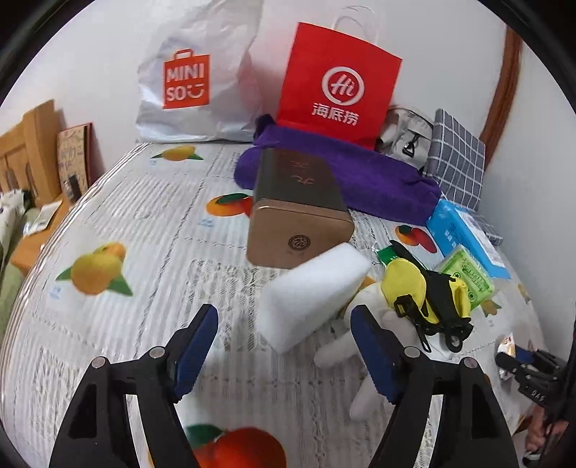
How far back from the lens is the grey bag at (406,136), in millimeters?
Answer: about 418 millimeters
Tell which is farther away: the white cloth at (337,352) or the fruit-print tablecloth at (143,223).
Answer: the fruit-print tablecloth
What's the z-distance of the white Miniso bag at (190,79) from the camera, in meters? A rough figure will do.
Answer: about 0.24 meters
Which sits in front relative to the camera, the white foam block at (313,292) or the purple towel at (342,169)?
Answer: the white foam block
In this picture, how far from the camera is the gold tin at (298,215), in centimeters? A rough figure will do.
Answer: about 16 centimeters
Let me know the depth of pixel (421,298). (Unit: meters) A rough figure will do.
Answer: about 0.15 meters
